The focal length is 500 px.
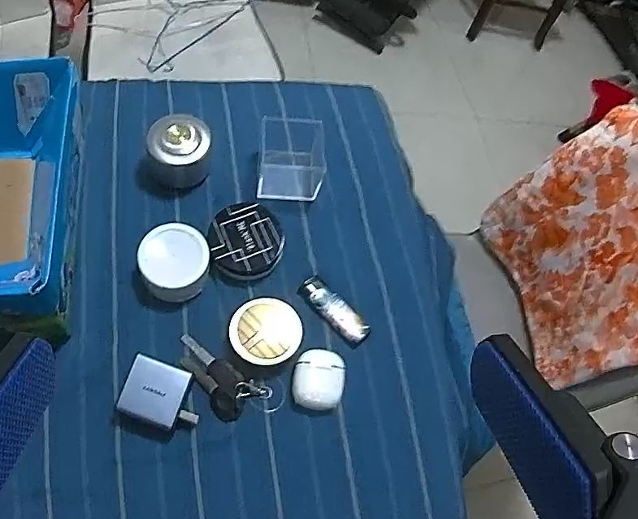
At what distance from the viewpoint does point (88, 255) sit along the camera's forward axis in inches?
18.26

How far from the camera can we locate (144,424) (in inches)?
16.19

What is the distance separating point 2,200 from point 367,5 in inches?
61.11

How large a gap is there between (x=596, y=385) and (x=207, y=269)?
0.594 metres

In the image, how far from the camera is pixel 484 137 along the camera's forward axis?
1.668 m

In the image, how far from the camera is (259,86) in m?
0.599

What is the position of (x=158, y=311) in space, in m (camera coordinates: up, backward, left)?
(-0.051, -0.459, 0.151)

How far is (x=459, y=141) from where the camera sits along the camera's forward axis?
5.363 ft

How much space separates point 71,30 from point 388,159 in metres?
1.060

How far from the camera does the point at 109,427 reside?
40.2 centimetres

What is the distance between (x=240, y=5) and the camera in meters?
1.110

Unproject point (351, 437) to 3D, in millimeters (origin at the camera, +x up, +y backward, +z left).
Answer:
(-165, -445, -33)

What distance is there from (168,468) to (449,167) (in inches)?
54.39

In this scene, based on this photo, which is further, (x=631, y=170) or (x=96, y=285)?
(x=631, y=170)

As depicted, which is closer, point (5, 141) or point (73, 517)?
point (73, 517)

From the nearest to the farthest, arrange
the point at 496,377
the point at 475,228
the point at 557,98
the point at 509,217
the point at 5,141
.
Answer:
the point at 496,377 → the point at 5,141 → the point at 509,217 → the point at 475,228 → the point at 557,98

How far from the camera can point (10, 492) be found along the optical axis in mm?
352

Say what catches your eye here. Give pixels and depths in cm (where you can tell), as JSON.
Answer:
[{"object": "gold disc", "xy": [266, 331], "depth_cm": 44.8}, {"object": "grey charger", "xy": [154, 399], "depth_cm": 39.8}, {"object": "lighter", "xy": [333, 309], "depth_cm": 48.5}, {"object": "orange flowered cover", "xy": [623, 244], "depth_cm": 66.1}, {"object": "clear plastic cube", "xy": [288, 159]}, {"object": "black round case", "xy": [248, 244], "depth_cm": 47.9}]
